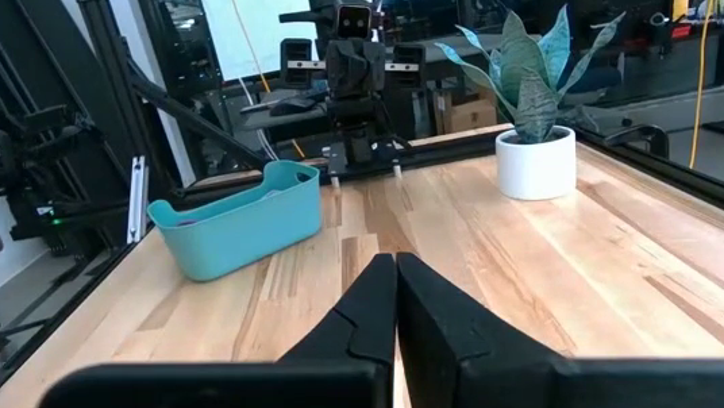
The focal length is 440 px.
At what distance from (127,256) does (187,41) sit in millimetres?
3245

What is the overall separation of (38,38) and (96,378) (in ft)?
10.641

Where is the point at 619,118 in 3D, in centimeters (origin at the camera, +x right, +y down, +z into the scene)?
(190.2, -63.5, 322.7)

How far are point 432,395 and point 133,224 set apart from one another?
70.6 centimetres

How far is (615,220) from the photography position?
0.475m

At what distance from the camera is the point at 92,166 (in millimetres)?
2688

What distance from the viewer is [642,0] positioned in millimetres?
2055

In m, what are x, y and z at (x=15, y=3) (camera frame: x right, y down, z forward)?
(-1.957, -1.131, 2.402)

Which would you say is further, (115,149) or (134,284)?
(115,149)

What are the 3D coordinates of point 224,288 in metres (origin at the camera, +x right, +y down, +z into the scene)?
(-0.152, 0.094, 0.487)

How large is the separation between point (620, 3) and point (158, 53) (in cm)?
314.9

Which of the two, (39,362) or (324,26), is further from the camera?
(324,26)

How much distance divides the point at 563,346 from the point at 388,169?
464 millimetres

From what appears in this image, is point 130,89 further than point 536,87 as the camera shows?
Yes

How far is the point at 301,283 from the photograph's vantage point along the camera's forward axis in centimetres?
47.2

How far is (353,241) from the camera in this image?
0.539 meters

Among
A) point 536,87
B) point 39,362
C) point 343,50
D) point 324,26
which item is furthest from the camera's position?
point 324,26

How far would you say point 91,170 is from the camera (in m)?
2.671

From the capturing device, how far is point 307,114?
1.076 metres

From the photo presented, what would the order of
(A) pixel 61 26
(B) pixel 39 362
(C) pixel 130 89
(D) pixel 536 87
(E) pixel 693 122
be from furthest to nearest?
(E) pixel 693 122 → (A) pixel 61 26 → (C) pixel 130 89 → (D) pixel 536 87 → (B) pixel 39 362

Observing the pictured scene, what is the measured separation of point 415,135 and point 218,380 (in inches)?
44.18

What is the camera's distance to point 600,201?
0.520 m

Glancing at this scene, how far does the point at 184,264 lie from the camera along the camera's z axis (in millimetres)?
498
